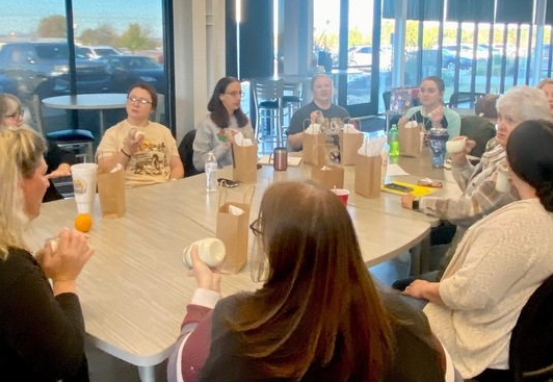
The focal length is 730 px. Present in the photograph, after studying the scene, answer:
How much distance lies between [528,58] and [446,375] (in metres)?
16.2

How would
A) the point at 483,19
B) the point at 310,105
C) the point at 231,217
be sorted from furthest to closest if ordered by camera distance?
the point at 483,19, the point at 310,105, the point at 231,217

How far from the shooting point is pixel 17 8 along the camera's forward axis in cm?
616

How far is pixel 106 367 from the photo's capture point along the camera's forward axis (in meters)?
2.93

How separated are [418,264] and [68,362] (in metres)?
2.16

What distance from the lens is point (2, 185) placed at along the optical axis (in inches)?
58.4

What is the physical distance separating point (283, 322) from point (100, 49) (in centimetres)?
598

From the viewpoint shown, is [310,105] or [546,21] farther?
[546,21]

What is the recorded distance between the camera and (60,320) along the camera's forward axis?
1.41 metres

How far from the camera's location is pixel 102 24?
6.70 metres

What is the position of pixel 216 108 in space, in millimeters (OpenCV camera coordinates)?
(-343, -463, 4208)

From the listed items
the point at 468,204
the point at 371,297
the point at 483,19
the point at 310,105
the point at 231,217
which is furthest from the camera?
the point at 483,19

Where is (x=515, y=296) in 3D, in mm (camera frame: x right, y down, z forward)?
(681, 301, 2083)

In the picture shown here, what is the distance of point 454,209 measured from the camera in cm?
266

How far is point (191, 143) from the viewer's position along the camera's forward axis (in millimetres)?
4324

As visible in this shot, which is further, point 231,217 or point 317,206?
point 231,217

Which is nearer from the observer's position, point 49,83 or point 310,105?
point 310,105

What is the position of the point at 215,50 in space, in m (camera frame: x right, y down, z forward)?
(-0.53, -1.21, 6.48)

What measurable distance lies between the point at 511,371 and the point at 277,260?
116 centimetres

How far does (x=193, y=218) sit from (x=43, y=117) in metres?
4.17

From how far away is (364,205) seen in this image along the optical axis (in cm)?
294

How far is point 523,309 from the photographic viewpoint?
2.02m

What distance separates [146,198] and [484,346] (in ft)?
5.14
